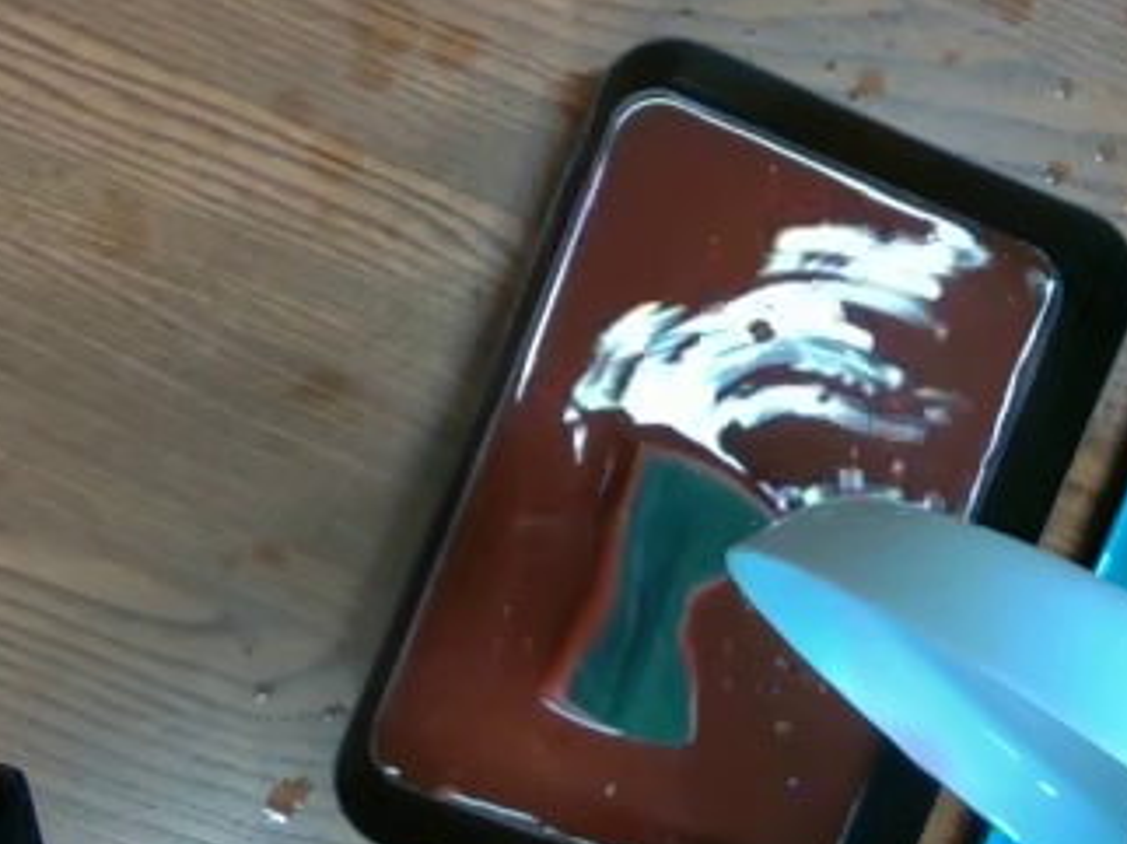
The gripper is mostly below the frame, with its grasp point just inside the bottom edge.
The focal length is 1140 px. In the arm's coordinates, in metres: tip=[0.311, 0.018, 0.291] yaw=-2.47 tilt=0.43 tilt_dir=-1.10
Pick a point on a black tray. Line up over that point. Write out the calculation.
Black tray: at (484, 499)
Going straight down, the gripper lands at: (510, 493)
Offset right in the image ≈ -0.008 m
Offset up in the image ≈ -0.002 m
Image right, in the arm's axes = (cos(yaw), sin(yaw)) = (cos(-2.47), sin(-2.47)) = (-0.783, -0.622)
Image up, in the arm's axes = (-sin(yaw), cos(yaw)) = (0.622, -0.783)
Move = offset right * image right + offset up * image up = -0.008 * (-0.783, -0.622) + (-0.002) * (0.622, -0.783) = (0.005, 0.007) m
New position = tip + move = (0.311, 0.018) + (0.005, 0.007) = (0.316, 0.025) m
Length of the move = sqrt(0.005^2 + 0.007^2) = 0.009 m
Lined up before the move (within 0.02 m)? 0.009 < 0.02, so yes
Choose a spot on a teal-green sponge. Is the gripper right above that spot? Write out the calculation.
Teal-green sponge: at (663, 604)
Going straight down, the gripper lands at: (510, 493)
Offset right in the image ≈ 0.054 m
Offset up in the image ≈ -0.039 m
Image right, in the arm's axes = (cos(yaw), sin(yaw)) = (cos(-2.47), sin(-2.47)) = (-0.783, -0.622)
Image up, in the arm's axes = (-sin(yaw), cos(yaw)) = (0.622, -0.783)
Move = offset right * image right + offset up * image up = 0.054 * (-0.783, -0.622) + (-0.039) * (0.622, -0.783) = (-0.067, -0.003) m
New position = tip + move = (0.311, 0.018) + (-0.067, -0.003) = (0.244, 0.015) m
Length of the move = sqrt((-0.067)^2 + (-0.003)^2) = 0.067 m
Lined up (within 0.02 m)? 0.067 >= 0.02, so no
